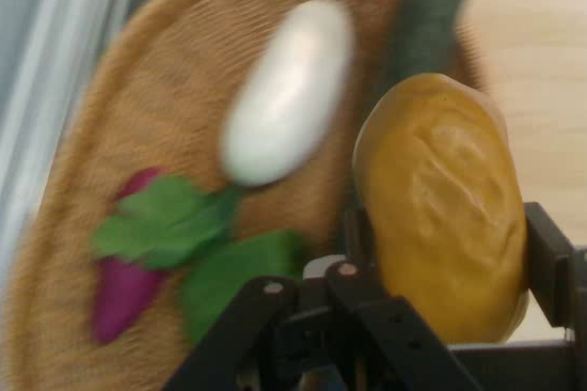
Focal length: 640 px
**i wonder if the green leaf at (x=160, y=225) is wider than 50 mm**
Yes.

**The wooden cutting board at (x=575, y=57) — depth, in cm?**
Approx. 43 cm.

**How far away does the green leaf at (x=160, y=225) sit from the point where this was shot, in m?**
Approx. 0.41 m.

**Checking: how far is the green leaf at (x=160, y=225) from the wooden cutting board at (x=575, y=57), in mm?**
Approx. 293 mm.

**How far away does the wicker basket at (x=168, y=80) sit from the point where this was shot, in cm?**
Approx. 46 cm.

